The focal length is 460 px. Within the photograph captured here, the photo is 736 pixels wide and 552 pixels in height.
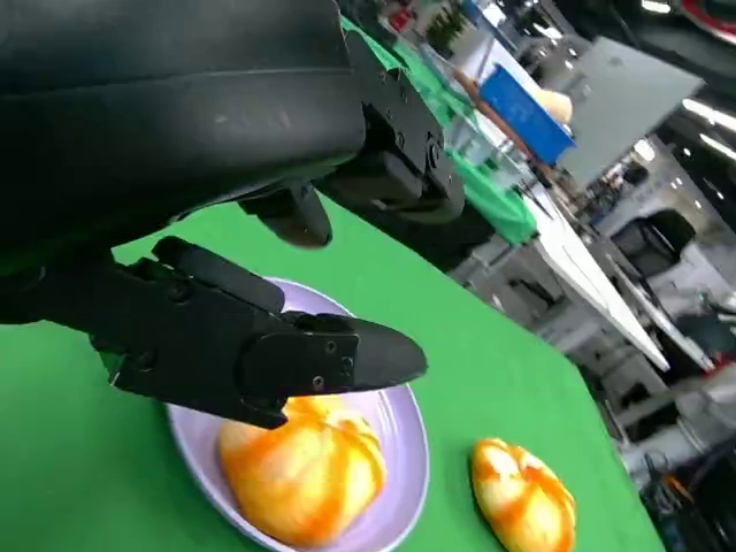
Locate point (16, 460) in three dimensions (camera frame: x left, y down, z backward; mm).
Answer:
(150, 77, -188)

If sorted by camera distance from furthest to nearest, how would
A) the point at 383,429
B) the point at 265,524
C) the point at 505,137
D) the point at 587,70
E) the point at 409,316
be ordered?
the point at 587,70 > the point at 505,137 > the point at 409,316 > the point at 383,429 > the point at 265,524

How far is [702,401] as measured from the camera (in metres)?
2.313

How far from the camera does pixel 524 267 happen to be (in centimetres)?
343.3

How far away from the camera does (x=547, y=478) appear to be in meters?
0.394

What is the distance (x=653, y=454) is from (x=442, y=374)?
2477 mm

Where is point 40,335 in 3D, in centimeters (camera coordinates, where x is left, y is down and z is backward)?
(17.0, 2.9, -22.8)

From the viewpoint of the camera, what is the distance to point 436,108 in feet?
3.294

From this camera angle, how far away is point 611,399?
319.8 centimetres

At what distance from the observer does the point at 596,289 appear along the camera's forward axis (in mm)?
1249

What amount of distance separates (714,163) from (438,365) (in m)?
4.736

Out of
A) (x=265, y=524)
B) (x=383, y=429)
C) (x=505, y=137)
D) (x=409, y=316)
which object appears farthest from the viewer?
(x=505, y=137)

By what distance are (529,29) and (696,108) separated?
1.916 metres

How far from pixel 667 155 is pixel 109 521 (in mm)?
5043

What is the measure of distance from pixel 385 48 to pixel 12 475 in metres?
1.045

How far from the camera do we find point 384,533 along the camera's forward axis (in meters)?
0.271

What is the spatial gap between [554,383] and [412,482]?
1.488 feet

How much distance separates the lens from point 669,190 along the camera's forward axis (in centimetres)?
416.8

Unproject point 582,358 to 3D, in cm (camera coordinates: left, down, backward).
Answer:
(-156.8, 61.0, -340.0)

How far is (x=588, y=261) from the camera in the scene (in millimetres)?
1474

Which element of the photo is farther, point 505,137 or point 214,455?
point 505,137

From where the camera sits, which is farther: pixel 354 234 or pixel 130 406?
pixel 354 234
